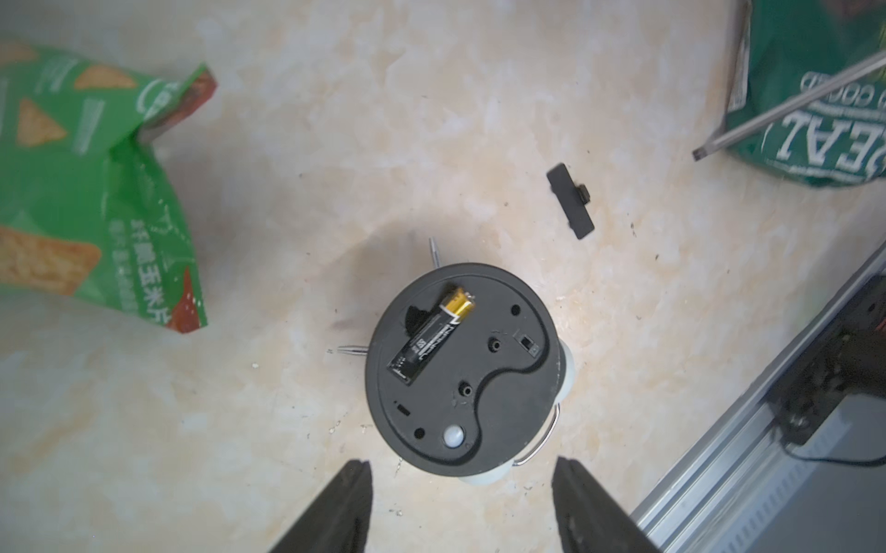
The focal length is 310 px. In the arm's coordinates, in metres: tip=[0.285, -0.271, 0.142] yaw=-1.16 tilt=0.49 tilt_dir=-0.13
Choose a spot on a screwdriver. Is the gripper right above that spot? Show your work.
Screwdriver: at (786, 107)
Spot straight below the gripper: (415, 383)
Error right in the picture ≈ 0.300 m
Error up in the picture ≈ 0.181 m
Picture right, in the arm's axes = (cos(yaw), sin(yaw)) = (cos(-1.16), sin(-1.16)) = (0.399, -0.917)
Picture up, in the arm's axes = (-sin(yaw), cos(yaw)) = (0.917, 0.399)
Move = error right × picture right + error up × picture up = 0.300 × (0.399, -0.917) + 0.181 × (0.917, 0.399) = (0.286, -0.203) m
New position = tip + move = (0.285, -0.271) + (0.286, -0.203) = (0.571, -0.474) m
Distance to move = √(0.286² + (-0.203)²) = 0.351 m
Lined up (within 0.02 m)? 0.351 ≥ 0.02, so no
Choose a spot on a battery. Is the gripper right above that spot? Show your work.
Battery: at (428, 338)
Spot straight below the gripper: (415, 383)
Error right in the picture ≈ 0.008 m
Error up in the picture ≈ 0.023 m
Picture right, in the arm's axes = (cos(yaw), sin(yaw)) = (cos(-1.16), sin(-1.16)) = (0.399, -0.917)
Picture up, in the arm's axes = (-sin(yaw), cos(yaw)) = (0.917, 0.399)
Move = error right × picture right + error up × picture up = 0.008 × (0.399, -0.917) + 0.023 × (0.917, 0.399) = (0.024, 0.002) m
New position = tip + move = (0.285, -0.271) + (0.024, 0.002) = (0.309, -0.269) m
Distance to move = √(0.024² + 0.002²) = 0.024 m
Lined up (within 0.02 m)? 0.024 ≥ 0.02, so no
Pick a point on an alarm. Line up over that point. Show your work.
Alarm: at (480, 383)
Spot straight below the gripper: (415, 383)
Error right in the picture ≈ 0.038 m
Error up in the picture ≈ -0.003 m
Picture right, in the arm's axes = (cos(yaw), sin(yaw)) = (cos(-1.16), sin(-1.16)) = (0.399, -0.917)
Picture up, in the arm's axes = (-sin(yaw), cos(yaw)) = (0.917, 0.399)
Move = error right × picture right + error up × picture up = 0.038 × (0.399, -0.917) + (-0.003) × (0.917, 0.399) = (0.012, -0.036) m
New position = tip + move = (0.285, -0.271) + (0.012, -0.036) = (0.297, -0.307) m
Distance to move = √(0.012² + (-0.036)²) = 0.038 m
Already lined up (within 0.02 m)? 0.038 ≥ 0.02, so no
